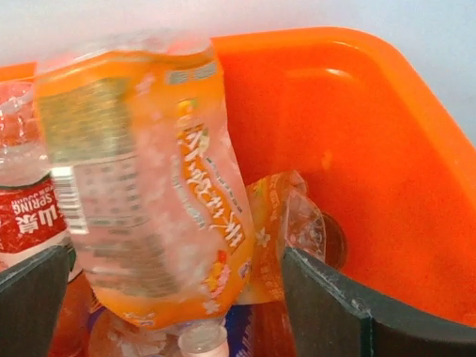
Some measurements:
Q: In image coordinates, is the plastic bottle at (148, 268) located right or left of the bin at (336, 115)?
A: Left.
Q: Quick one: in the image, is the plastic bottle at (148, 268) down or up from the bin at (336, 115)?
A: Down.
